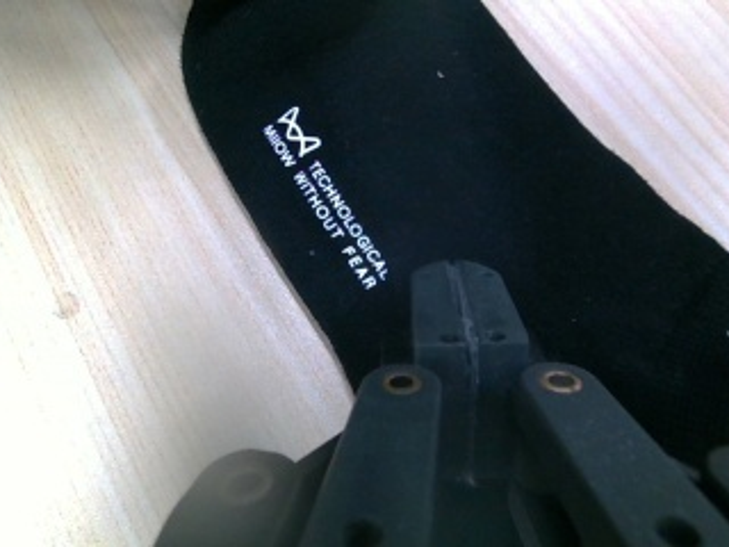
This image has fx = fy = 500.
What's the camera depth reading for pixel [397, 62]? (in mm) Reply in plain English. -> About 117mm from the camera.
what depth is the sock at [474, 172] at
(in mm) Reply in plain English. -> Estimated at 106mm.
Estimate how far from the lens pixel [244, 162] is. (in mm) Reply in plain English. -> It's 114mm away.
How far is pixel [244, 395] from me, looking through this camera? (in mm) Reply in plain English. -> Approximately 112mm.
